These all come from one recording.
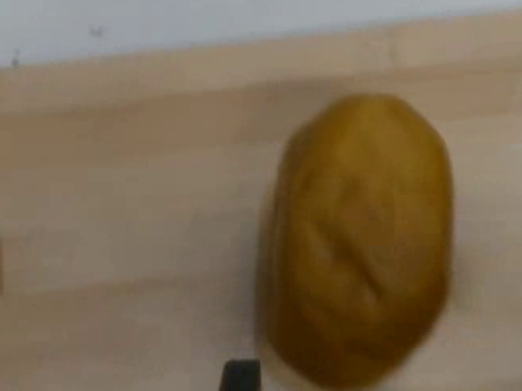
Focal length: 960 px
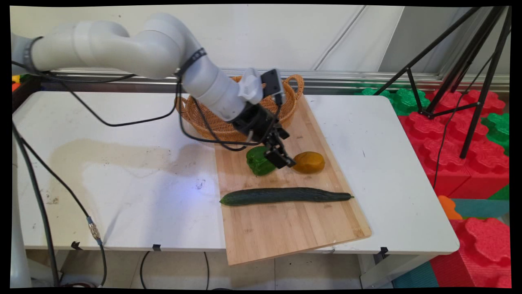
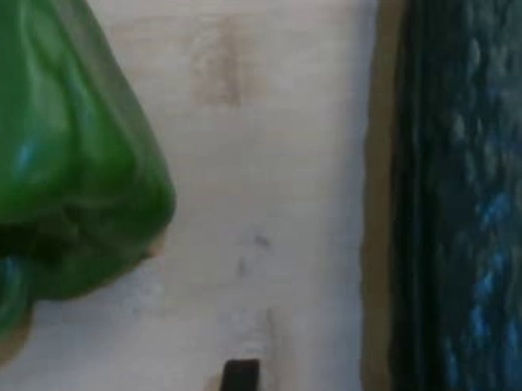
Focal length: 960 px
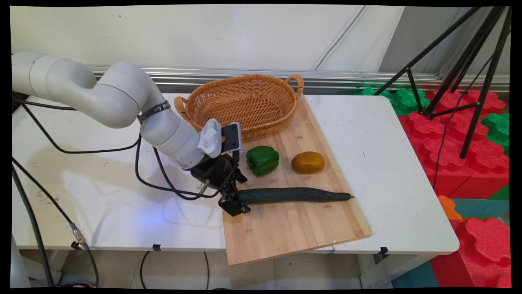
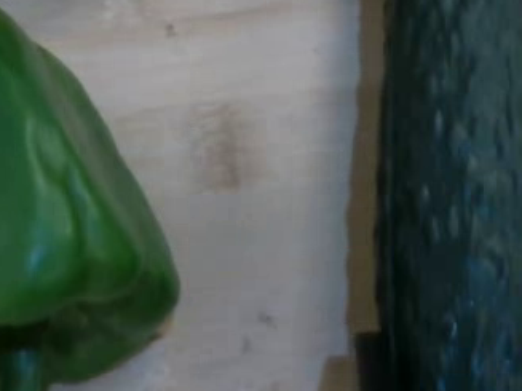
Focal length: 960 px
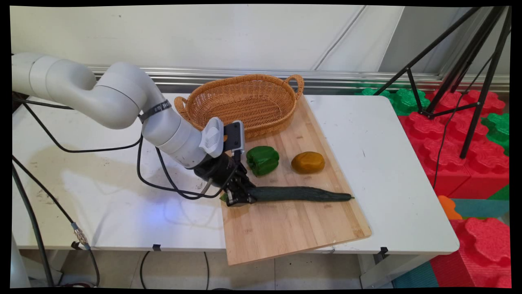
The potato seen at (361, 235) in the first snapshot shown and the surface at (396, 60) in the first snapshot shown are 0.108 meters apart.
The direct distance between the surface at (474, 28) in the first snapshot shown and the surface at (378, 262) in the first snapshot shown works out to 0.132 meters.
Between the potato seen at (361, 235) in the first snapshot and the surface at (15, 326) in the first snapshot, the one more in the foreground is the potato seen at (361, 235) in the first snapshot.
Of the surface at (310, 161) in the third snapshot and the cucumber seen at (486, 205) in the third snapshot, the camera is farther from the surface at (310, 161) in the third snapshot.
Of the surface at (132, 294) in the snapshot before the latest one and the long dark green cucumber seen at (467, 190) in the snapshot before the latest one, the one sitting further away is the surface at (132, 294) in the snapshot before the latest one.
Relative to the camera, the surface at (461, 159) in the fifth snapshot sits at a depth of 0.166 meters.
